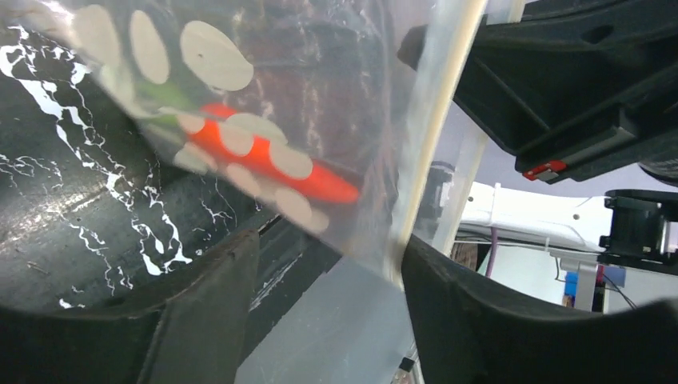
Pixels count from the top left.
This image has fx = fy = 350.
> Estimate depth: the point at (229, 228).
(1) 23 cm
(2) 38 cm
(2) 38 cm
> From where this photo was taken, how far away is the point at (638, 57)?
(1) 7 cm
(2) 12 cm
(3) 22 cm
(2) 12 cm
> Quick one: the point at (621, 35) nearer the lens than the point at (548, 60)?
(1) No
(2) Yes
(2) Yes
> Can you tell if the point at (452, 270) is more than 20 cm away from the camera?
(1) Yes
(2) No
(2) No
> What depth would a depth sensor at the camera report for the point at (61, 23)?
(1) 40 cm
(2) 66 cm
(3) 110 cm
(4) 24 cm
(4) 24 cm
